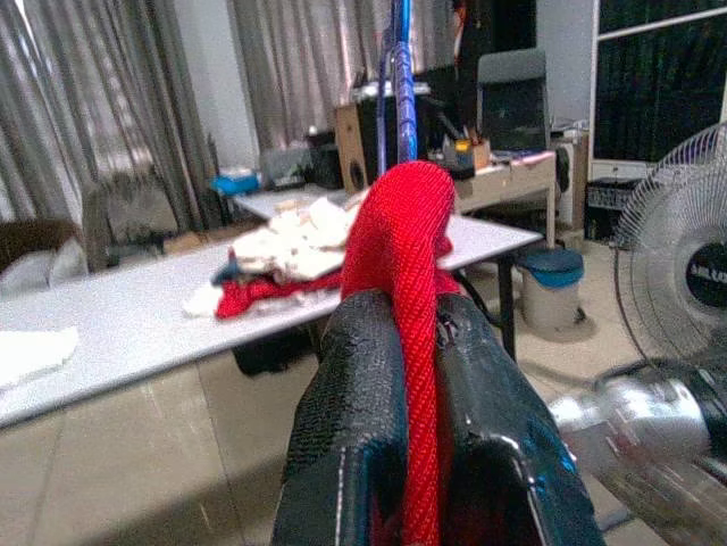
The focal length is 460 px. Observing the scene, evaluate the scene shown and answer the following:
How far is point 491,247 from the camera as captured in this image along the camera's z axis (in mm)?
1014

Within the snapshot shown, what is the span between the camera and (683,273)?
2.441 ft

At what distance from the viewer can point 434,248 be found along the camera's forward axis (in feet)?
0.266

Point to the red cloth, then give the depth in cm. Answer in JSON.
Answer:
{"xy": [414, 341], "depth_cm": 7.0}

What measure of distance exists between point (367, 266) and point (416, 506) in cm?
3.9

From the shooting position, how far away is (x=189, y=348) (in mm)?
770

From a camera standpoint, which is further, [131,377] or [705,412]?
[131,377]

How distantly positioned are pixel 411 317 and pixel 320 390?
0.019 m

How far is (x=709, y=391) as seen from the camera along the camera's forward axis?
13.51 inches

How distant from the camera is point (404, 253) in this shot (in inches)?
3.03

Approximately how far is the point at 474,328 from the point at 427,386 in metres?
0.012

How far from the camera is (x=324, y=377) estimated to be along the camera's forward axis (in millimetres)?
64

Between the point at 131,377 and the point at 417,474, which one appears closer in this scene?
the point at 417,474

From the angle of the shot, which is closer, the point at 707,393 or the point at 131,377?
the point at 707,393

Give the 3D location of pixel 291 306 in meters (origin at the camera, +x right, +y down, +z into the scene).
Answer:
(-0.140, 0.062, 0.878)

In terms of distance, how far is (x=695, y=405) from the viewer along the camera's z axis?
33.9cm

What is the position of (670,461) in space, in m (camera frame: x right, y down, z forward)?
(0.230, 0.140, 0.339)

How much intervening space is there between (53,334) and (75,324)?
0.080 m
